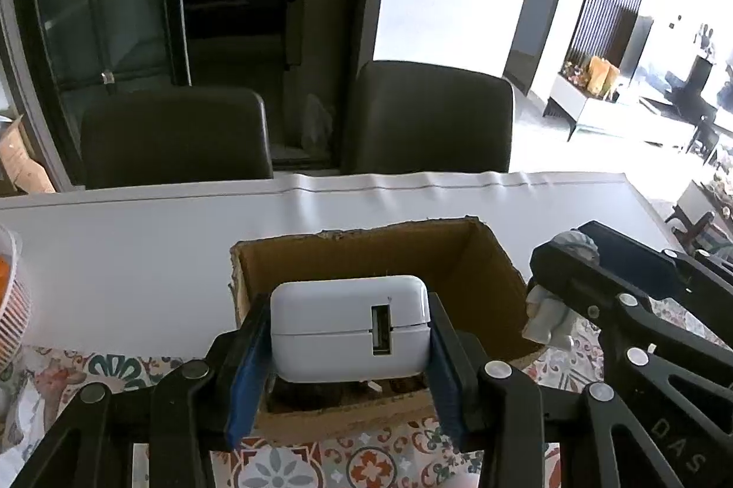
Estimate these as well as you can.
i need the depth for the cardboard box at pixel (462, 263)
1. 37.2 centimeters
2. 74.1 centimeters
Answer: 1.
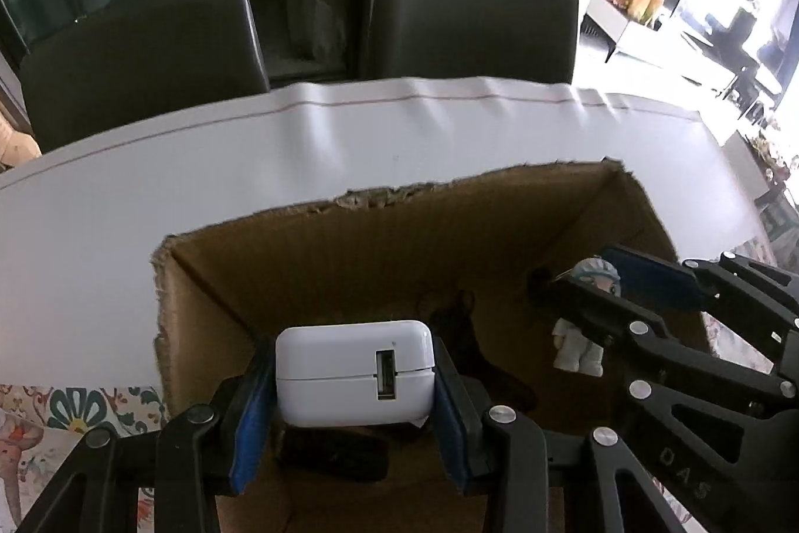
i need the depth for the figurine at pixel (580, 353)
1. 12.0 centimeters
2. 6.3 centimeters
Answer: 1.
